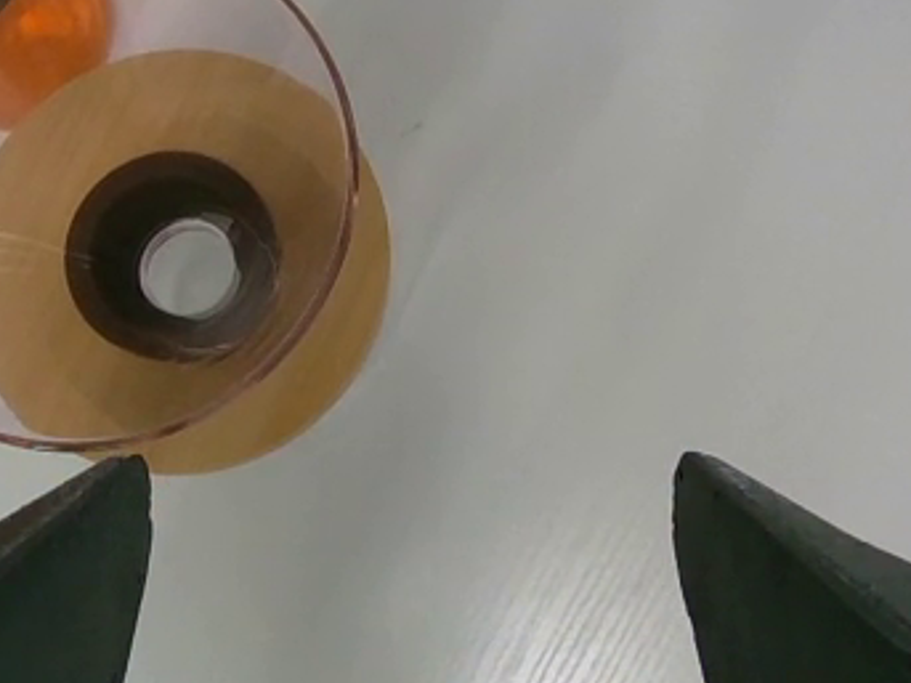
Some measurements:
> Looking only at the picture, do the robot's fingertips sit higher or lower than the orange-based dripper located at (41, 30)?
lower
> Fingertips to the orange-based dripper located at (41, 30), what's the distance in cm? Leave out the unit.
17.5
